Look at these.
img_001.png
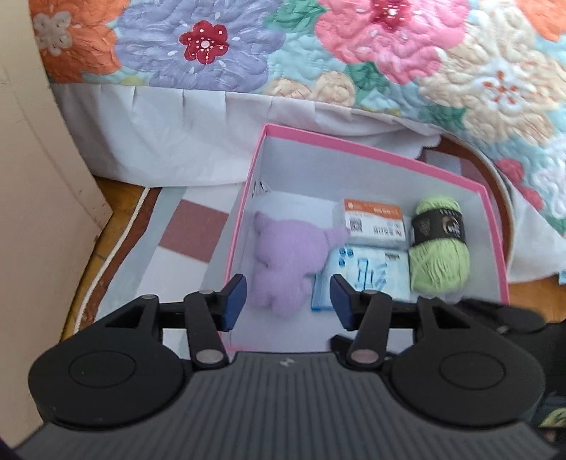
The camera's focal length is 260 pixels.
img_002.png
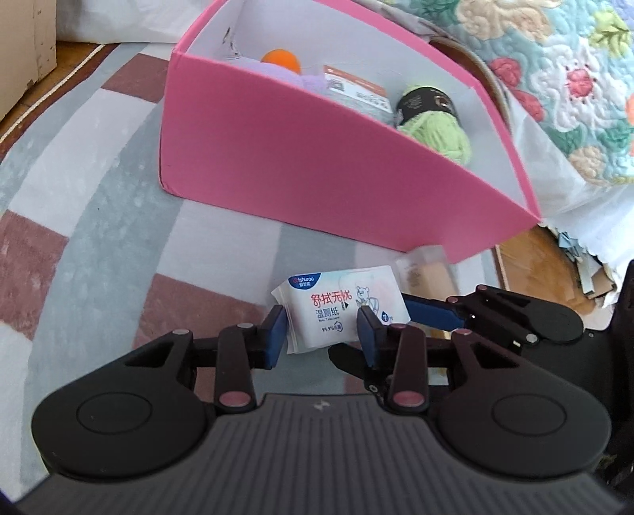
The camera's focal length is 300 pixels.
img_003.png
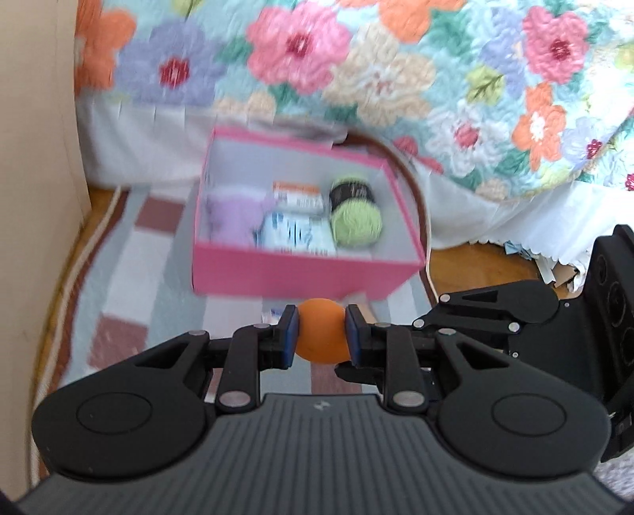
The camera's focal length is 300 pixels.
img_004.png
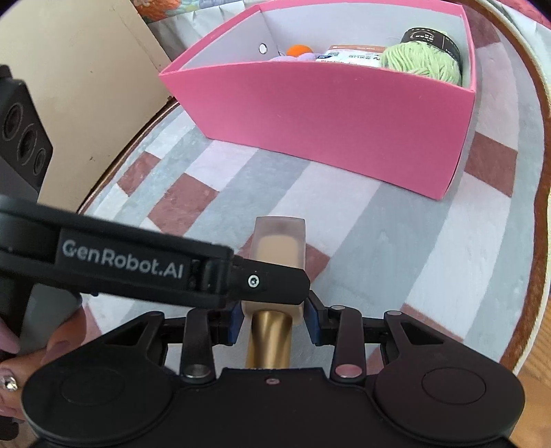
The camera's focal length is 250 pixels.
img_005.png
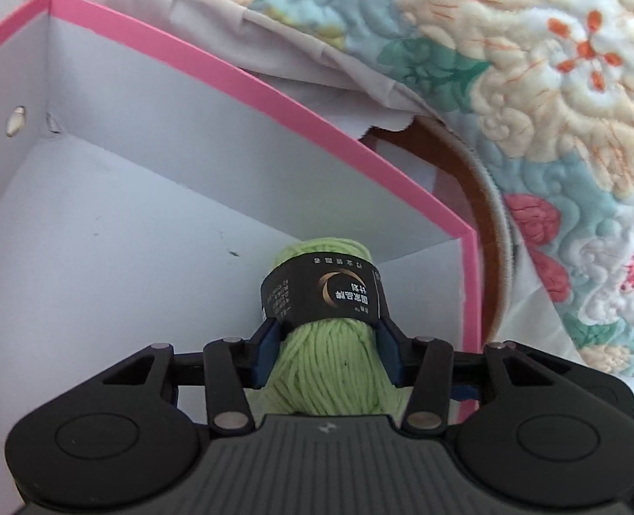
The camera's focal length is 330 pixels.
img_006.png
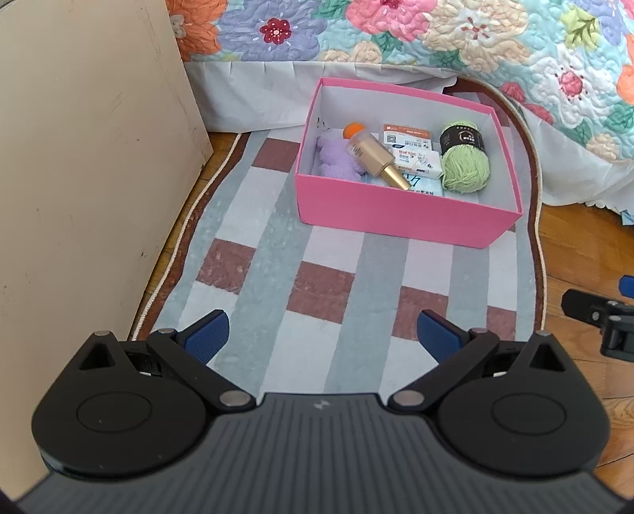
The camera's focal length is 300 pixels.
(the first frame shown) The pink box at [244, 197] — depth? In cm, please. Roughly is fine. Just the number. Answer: 21
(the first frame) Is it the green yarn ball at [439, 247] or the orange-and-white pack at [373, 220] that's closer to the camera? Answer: green yarn ball
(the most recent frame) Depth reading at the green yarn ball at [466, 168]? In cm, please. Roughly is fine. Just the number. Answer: 38
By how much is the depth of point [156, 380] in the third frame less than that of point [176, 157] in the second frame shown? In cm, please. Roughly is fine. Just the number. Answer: 9
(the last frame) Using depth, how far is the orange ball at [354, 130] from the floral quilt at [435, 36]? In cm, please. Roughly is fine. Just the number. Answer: 20
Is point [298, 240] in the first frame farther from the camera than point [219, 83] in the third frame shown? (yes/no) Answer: No.
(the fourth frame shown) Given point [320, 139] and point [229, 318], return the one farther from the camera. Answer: point [320, 139]
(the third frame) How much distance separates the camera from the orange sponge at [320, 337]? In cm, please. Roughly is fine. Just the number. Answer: 14
